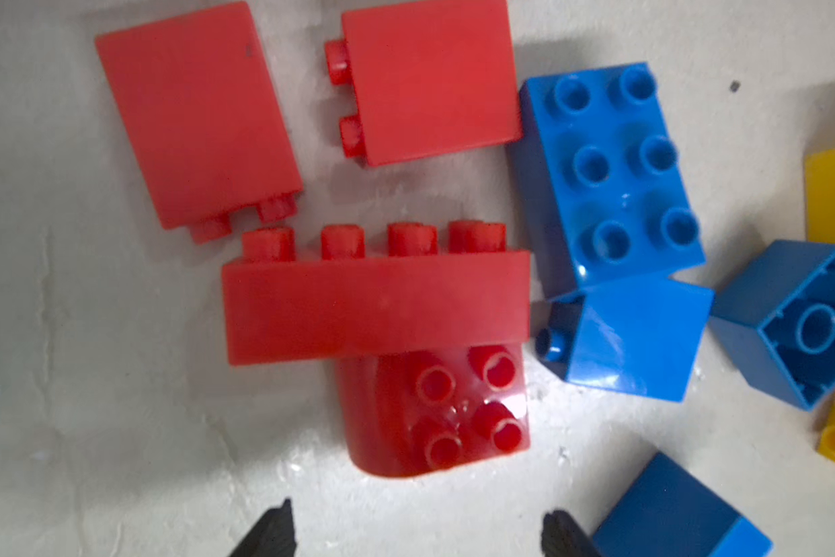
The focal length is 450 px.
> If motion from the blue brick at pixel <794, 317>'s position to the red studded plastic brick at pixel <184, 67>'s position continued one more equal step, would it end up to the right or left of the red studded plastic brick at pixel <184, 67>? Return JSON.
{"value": "left"}
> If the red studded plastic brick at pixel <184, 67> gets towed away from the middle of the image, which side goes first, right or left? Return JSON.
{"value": "left"}
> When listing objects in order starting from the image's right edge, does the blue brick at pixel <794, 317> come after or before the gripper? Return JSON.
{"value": "before"}
